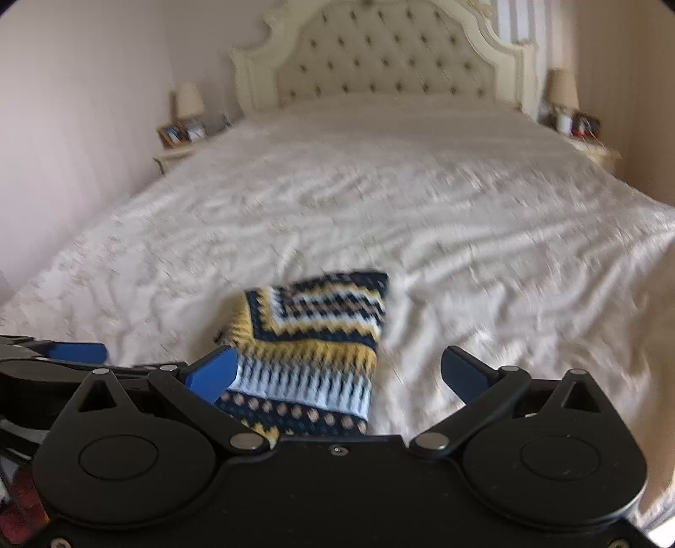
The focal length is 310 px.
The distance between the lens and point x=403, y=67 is 135.8 cm.
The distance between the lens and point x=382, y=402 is 32.9 cm.
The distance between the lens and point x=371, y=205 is 67.1 cm.
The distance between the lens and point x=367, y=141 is 104.8 cm.
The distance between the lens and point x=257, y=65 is 141.8 cm.
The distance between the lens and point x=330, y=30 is 126.8 cm.
